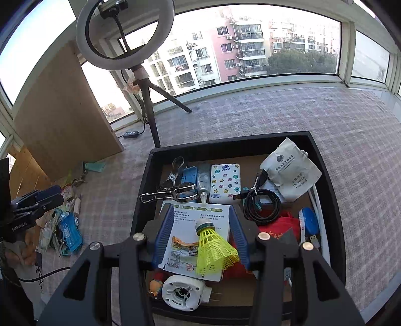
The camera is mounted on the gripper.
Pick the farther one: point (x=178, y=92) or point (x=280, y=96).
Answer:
I'd go with point (x=178, y=92).
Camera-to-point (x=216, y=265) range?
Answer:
About 7.2 inches.
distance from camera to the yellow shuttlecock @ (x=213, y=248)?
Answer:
Its depth is about 6.3 inches.
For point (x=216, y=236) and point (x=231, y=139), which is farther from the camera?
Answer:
Point (x=231, y=139) sits farther back.
